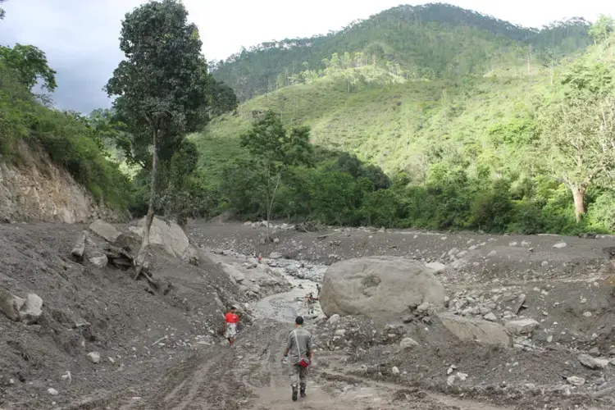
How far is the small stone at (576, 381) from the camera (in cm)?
814.1
